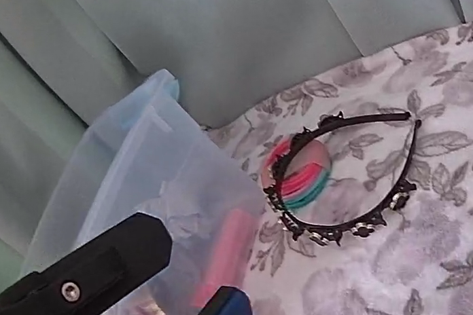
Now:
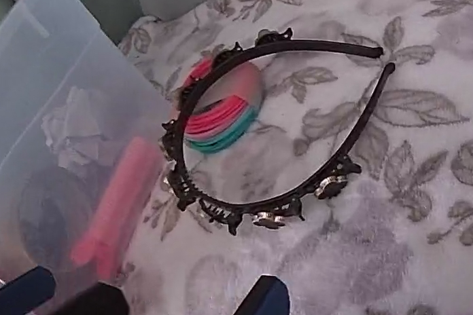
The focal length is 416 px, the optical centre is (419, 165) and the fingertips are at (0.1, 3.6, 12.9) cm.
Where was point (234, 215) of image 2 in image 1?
[336, 232]
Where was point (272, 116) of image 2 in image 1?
[342, 172]
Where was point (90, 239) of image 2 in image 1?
[209, 288]
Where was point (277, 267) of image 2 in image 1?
[374, 260]
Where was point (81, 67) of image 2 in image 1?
[193, 156]
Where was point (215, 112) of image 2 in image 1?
[300, 176]
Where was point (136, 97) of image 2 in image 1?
[217, 185]
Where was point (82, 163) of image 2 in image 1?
[186, 236]
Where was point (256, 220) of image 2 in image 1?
[355, 230]
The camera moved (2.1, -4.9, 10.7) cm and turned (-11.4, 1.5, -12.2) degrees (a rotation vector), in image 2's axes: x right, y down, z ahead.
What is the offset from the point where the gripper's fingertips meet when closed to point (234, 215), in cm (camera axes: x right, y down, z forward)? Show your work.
In image 1: (336, 232)
Lens distortion: too large to triangulate
Estimated depth ≈ 19.1 cm
Right of the camera ≈ -9.2 cm
Down from the camera ≈ 2.5 cm
From the fingertips = (right, down, depth) − fingertips = (-9.2, 2.5, 19.1) − (0.1, 3.6, 12.9) = (-9.3, -1.1, 6.2) cm
Would the fingertips close on that exact spot? no
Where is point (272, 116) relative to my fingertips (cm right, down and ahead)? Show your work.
In image 1: (342, 172)
Lens distortion: too large to triangulate
Estimated depth ≈ 24.1 cm
Right of the camera ≈ -9.0 cm
Down from the camera ≈ -3.0 cm
From the fingertips = (right, down, depth) − fingertips = (-9.0, -3.0, 24.1) − (0.1, 3.6, 12.9) = (-9.1, -6.6, 11.2) cm
Would the fingertips close on that exact spot? no
